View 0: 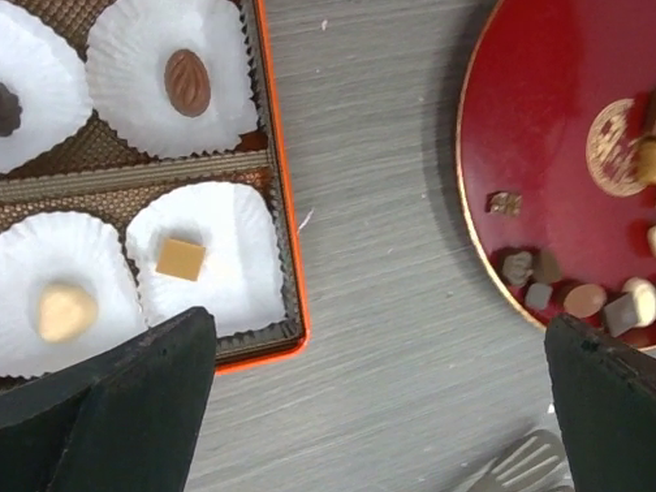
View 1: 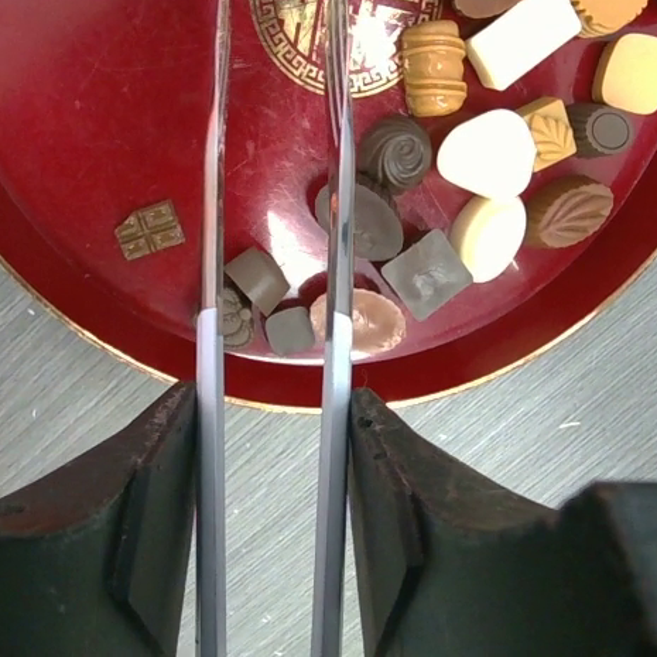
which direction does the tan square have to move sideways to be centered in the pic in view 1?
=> left
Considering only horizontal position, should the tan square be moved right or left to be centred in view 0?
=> right
